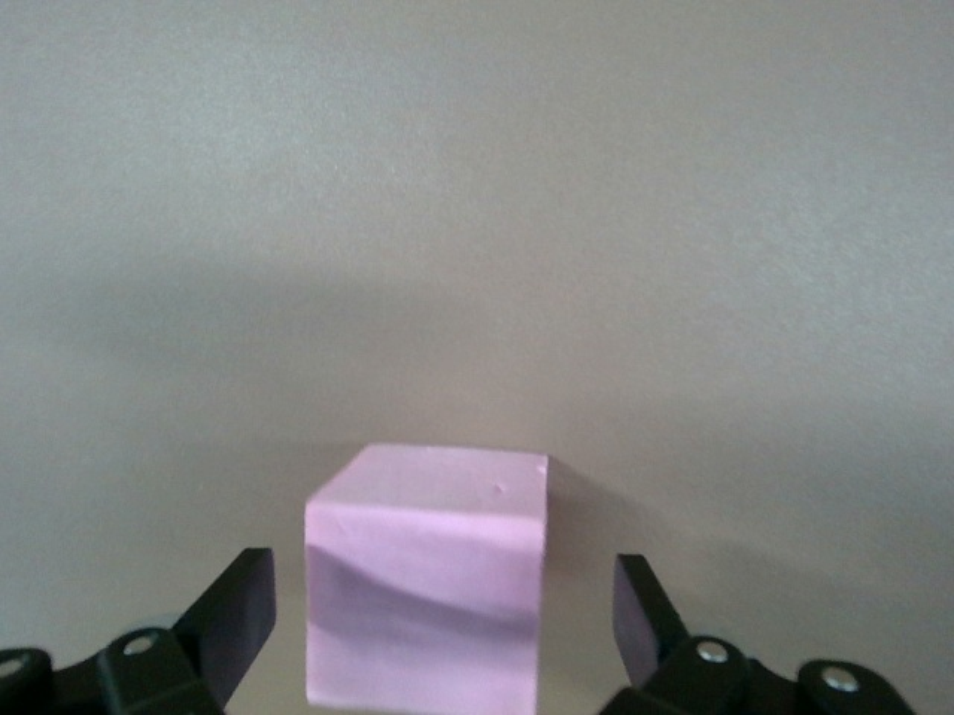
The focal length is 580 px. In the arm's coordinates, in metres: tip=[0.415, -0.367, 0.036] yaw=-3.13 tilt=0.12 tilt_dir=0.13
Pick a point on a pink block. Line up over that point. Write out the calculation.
Pink block: pixel (425, 535)
Where the gripper would land: (445, 582)
Gap right in the image ≈ -0.002 m
Gap up in the image ≈ 0.022 m
Image right, in the arm's axes = (cos(yaw), sin(yaw)) = (cos(-3.13), sin(-3.13)) = (-1.000, -0.012)
Image up, in the arm's axes = (-sin(yaw), cos(yaw)) = (0.012, -1.000)
Move = gap right × image right + gap up × image up = -0.002 × (-1.000, -0.012) + 0.022 × (0.012, -1.000) = (0.002, -0.022) m
Target = tip + move = (0.415, -0.367) + (0.002, -0.022) = (0.417, -0.389) m
Distance to move = √(0.002² + (-0.022)²) = 0.022 m
Lined up to begin with (within 0.02 m)? 0.022 ≥ 0.02, so no
